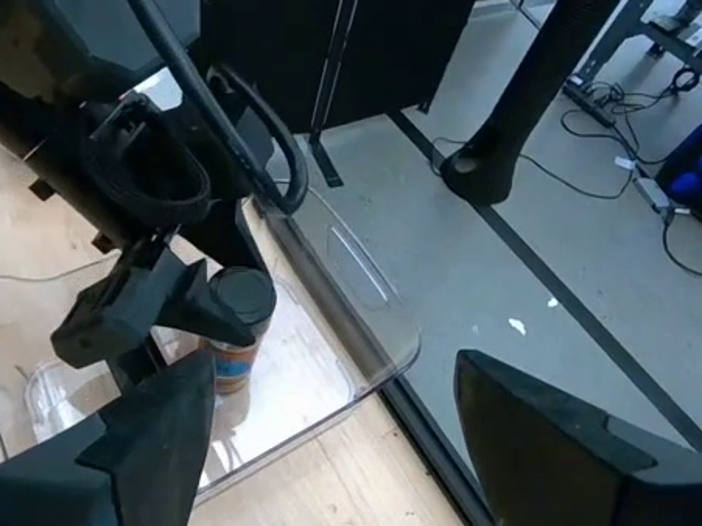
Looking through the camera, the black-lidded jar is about 12.4 in away.
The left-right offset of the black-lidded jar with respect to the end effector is 1.6 in to the left.
